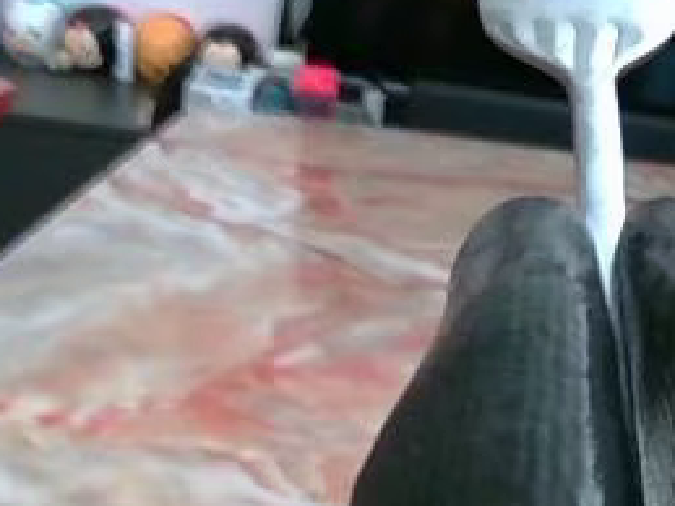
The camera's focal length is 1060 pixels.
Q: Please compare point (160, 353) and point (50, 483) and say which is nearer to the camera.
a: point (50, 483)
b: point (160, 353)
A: a
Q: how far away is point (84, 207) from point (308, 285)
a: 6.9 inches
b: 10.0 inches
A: a
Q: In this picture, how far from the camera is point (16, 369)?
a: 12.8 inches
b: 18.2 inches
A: b
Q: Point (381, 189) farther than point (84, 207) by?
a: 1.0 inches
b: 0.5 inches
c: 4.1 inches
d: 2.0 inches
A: c
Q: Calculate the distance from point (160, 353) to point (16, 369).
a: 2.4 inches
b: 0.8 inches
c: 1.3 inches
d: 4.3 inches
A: a
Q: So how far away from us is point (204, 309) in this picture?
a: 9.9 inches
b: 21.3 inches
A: b
